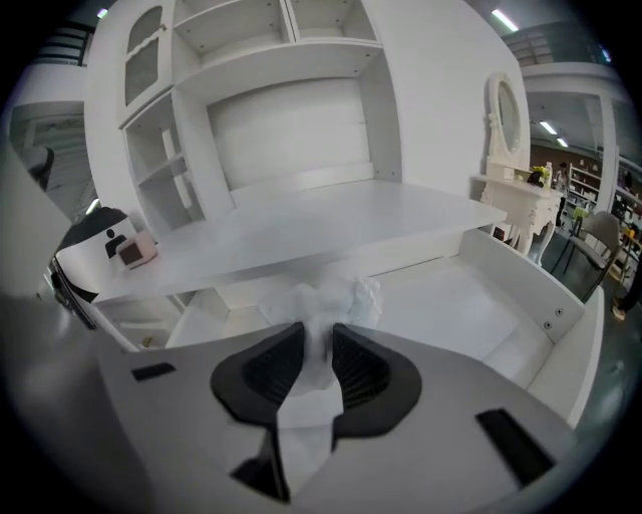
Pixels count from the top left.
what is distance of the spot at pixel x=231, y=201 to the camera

Around 0.601 metres

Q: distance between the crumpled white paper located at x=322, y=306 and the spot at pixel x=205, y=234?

Around 0.353 metres

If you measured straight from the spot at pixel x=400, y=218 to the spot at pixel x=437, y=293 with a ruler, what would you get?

Around 0.145 metres

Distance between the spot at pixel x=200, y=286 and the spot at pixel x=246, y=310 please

Around 0.133 metres

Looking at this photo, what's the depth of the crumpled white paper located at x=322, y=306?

Around 0.112 metres

